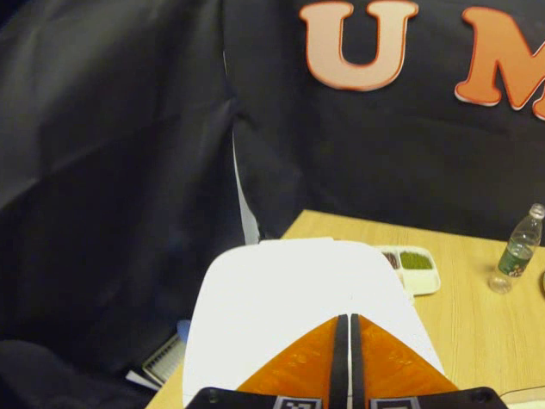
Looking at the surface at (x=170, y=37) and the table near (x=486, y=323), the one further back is the surface at (x=170, y=37).
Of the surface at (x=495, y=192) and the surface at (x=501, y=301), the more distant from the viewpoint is the surface at (x=495, y=192).
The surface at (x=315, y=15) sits 62 cm from the camera.
